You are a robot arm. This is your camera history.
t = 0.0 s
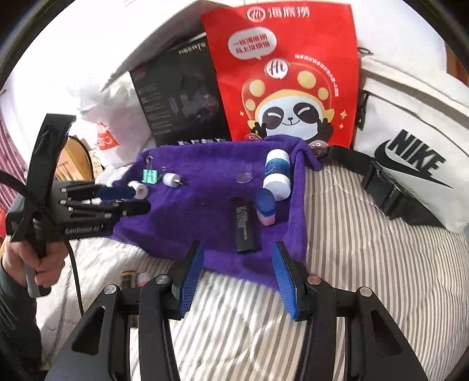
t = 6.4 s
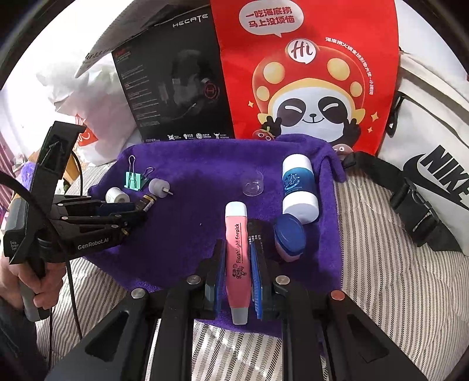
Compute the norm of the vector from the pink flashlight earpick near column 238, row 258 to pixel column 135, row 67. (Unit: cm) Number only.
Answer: 33.1
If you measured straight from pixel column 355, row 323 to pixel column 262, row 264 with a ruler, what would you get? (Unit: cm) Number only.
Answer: 5.7
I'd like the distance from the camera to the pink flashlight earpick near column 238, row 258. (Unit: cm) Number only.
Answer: 11.3
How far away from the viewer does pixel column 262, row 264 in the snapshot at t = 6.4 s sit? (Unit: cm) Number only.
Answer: 9.1
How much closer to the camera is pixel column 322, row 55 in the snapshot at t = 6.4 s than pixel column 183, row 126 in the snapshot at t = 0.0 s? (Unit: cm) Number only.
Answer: 21.8
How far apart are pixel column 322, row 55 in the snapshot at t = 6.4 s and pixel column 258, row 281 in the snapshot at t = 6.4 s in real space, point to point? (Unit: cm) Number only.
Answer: 23.0
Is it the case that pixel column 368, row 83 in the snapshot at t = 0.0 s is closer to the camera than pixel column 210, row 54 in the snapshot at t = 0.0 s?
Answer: Yes.
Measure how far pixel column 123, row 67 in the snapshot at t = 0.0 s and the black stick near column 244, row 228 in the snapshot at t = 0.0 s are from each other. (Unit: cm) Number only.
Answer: 33.5
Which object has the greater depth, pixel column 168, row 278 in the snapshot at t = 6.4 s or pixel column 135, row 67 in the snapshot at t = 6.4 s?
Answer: pixel column 135, row 67 in the snapshot at t = 6.4 s
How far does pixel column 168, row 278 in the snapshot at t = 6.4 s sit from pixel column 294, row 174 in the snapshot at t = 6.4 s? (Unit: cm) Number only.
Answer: 16.4
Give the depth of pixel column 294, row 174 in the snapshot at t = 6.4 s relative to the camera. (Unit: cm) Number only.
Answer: 17.7
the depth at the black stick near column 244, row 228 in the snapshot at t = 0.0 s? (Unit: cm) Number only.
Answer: 20.2
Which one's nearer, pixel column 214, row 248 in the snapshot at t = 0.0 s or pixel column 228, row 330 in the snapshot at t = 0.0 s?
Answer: pixel column 228, row 330 in the snapshot at t = 0.0 s
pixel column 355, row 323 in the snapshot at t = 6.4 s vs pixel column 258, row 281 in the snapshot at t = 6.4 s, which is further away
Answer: pixel column 258, row 281 in the snapshot at t = 6.4 s
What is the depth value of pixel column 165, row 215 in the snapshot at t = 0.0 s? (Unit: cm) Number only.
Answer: 25.6
